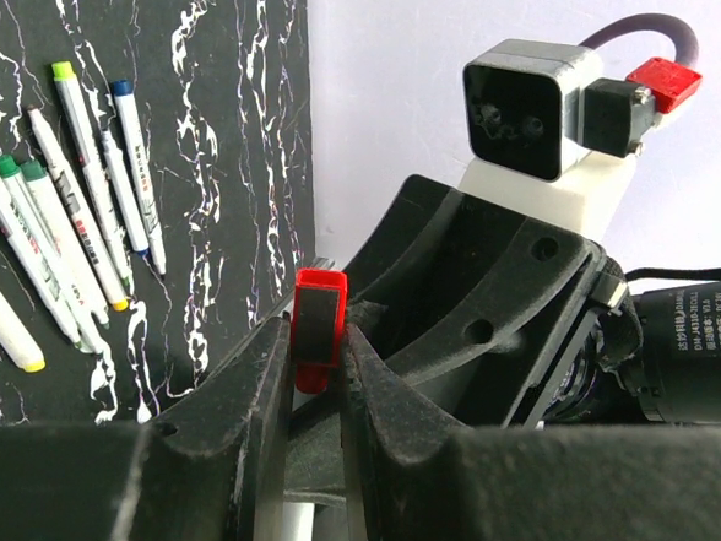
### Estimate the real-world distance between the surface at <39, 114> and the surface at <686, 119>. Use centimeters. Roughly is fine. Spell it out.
fifty-seven centimetres

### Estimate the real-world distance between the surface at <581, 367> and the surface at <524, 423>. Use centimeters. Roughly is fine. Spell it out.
six centimetres

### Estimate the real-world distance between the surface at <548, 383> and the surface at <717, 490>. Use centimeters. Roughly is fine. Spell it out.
fifteen centimetres

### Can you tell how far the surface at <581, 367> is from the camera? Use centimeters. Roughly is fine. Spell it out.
twenty-two centimetres

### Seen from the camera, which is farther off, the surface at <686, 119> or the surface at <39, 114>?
the surface at <686, 119>

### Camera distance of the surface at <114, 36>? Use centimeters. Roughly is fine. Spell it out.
twenty-nine centimetres

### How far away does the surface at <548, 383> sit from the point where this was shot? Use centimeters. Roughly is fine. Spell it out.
eighteen centimetres

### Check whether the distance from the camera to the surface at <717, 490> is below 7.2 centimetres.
yes

